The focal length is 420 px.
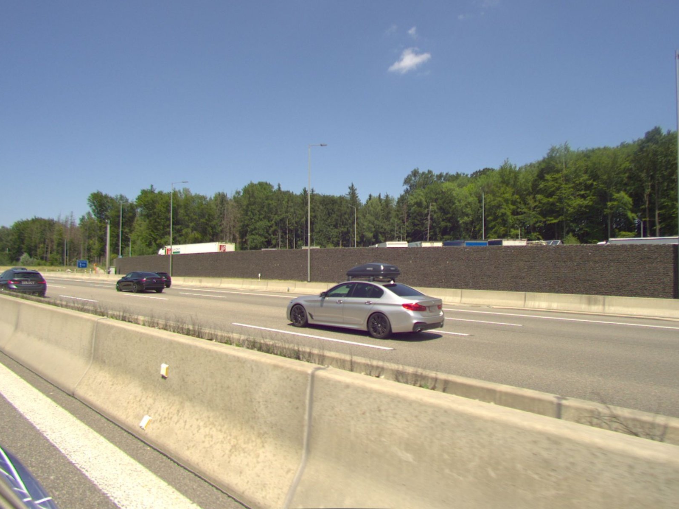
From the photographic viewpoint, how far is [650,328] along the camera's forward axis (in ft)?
47.5

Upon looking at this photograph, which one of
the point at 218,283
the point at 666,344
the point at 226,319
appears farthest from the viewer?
the point at 218,283

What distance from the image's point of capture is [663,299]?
20.8 m

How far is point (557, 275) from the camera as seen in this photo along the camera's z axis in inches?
946

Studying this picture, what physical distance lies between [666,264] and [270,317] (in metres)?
19.5

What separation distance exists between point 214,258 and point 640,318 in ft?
133

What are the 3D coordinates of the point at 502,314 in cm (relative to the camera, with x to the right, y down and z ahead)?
(339, 121, 882)

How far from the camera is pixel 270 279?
136ft

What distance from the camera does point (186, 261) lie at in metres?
52.3

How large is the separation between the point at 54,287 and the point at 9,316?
1560 cm

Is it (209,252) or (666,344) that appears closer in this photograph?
(666,344)

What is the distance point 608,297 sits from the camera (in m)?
19.1

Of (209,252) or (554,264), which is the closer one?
(554,264)

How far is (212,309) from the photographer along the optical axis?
1889 cm

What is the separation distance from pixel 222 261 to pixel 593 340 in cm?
4099

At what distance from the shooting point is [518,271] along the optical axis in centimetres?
2559

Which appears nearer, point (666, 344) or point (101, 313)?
point (666, 344)

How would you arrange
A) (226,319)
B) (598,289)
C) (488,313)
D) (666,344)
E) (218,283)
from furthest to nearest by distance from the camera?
(218,283)
(598,289)
(226,319)
(666,344)
(488,313)

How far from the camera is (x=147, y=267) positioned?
5948 centimetres

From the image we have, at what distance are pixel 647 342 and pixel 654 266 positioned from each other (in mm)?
12694

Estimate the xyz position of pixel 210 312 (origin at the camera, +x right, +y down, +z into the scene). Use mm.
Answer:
(-5254, 2277, 17247)

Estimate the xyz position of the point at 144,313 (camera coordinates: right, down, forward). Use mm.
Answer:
(-7394, 2187, 16141)

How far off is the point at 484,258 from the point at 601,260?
6536 millimetres
